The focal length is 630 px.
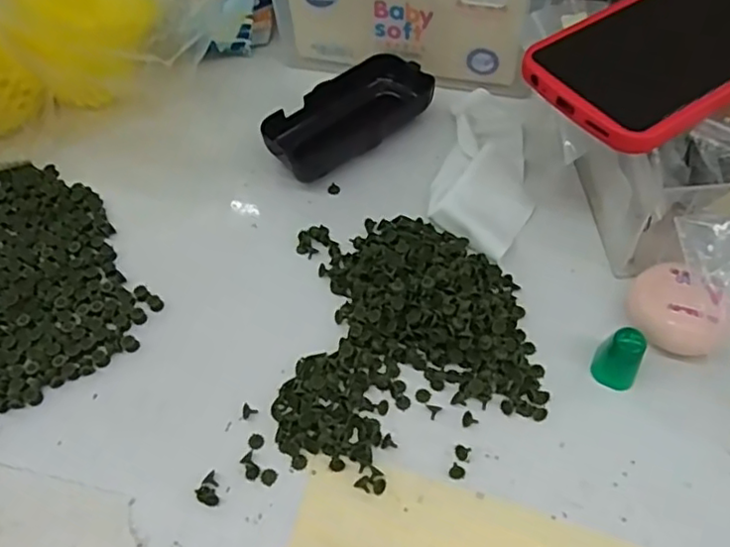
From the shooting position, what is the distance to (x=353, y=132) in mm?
397

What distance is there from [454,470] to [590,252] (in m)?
0.15

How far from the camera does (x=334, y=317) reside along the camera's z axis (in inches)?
12.91

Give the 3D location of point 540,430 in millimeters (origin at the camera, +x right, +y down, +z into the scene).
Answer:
(81, 72, 291)

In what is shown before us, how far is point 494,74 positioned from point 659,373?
21.7cm

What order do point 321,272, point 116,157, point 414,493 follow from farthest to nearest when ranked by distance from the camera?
1. point 116,157
2. point 321,272
3. point 414,493

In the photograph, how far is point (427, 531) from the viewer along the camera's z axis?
10.56 inches

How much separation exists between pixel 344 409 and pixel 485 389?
0.220ft

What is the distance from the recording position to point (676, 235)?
296 mm

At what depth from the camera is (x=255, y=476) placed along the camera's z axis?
0.28 m

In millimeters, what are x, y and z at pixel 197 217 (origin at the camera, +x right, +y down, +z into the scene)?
(-100, -34, 378)

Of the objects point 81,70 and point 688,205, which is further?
point 81,70

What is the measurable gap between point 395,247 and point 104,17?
190 mm

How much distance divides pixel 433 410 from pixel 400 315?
49 millimetres

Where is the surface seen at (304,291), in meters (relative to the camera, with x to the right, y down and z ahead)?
(-0.032, 0.010, 0.339)

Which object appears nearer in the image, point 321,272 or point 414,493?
point 414,493

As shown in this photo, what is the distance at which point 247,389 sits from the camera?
0.31m

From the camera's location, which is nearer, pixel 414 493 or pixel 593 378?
pixel 414 493

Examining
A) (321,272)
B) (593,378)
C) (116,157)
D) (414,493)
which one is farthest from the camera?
(116,157)

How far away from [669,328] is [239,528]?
217mm

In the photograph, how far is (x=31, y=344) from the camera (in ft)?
1.05

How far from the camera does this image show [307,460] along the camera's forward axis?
0.29m

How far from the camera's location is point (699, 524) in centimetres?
26.5
